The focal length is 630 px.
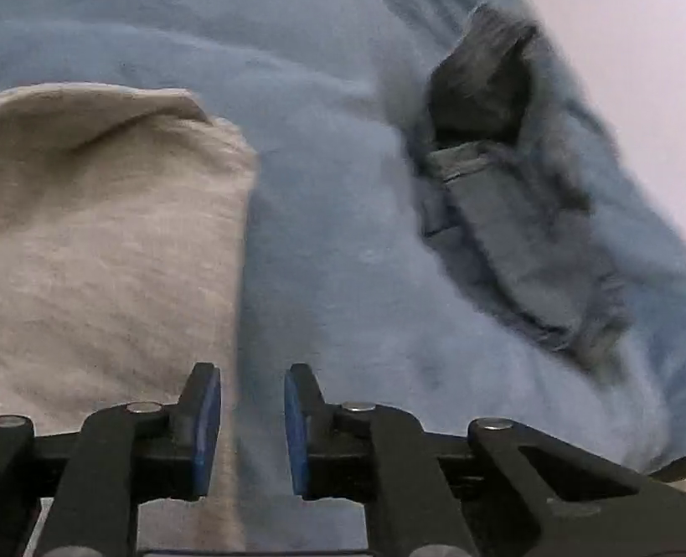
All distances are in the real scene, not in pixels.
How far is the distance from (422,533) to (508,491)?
0.75 inches

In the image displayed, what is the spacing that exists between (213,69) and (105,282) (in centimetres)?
15.8

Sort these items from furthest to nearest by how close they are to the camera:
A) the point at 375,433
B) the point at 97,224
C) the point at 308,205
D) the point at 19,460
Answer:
the point at 308,205
the point at 97,224
the point at 375,433
the point at 19,460

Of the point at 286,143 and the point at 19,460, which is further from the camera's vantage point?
the point at 286,143

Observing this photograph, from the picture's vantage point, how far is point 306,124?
31.0 centimetres

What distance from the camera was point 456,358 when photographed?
1.041 ft

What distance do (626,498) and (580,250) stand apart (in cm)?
43.0

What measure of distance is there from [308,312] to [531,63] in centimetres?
31.8

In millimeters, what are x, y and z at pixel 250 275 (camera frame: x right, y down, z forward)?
(-37, -1, 247)

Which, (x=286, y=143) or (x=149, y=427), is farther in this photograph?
(x=286, y=143)

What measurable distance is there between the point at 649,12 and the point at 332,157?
2.843 feet

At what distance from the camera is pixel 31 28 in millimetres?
230

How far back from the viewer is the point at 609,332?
44.5cm

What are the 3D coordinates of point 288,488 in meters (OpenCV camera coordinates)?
(-0.018, 0.077, 0.218)

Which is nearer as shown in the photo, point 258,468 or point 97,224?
point 97,224

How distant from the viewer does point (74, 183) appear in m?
0.18

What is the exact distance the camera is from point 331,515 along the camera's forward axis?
0.740 feet

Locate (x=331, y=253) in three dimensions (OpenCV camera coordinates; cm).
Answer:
(-0.5, -1.1, 28.0)

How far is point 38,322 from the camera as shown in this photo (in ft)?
0.52

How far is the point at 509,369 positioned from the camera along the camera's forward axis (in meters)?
0.35

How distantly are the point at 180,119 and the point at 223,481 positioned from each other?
122 millimetres

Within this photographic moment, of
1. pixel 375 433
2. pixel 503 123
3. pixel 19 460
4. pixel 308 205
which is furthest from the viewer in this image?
pixel 503 123

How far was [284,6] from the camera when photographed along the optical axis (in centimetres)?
36.3
